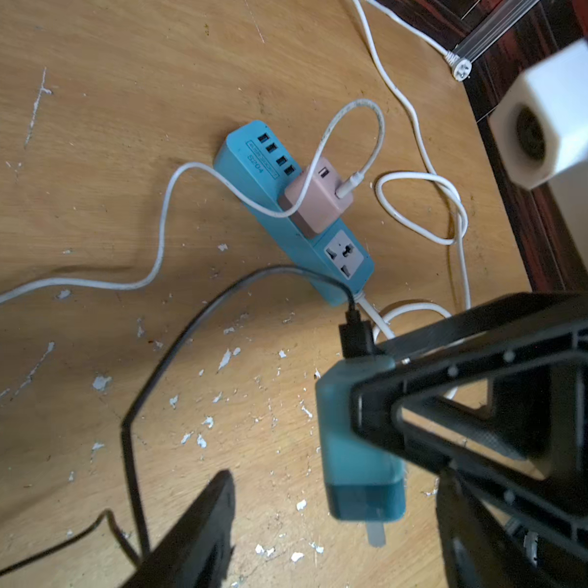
Q1. Side offset from my fingertips to the blue power strip seen at (x=257, y=164)? Roughly is fine.
A1. left by 0.06 m

Q2. tcp to the small adapter seen at (x=322, y=209) along the approach axis, how far
Roughly is fine.
A2. 0.18 m

Q3. The gripper should point straight at the small adapter seen at (x=322, y=209). How far must it move in each in-plane direction? Roughly is fine.
A3. left by 0.00 m; up by 0.03 m

Q4. How far forward of the tool tip is the blue power strip seen at (x=257, y=164), along the tool axis? Roughly is fine.
A4. 0.22 m

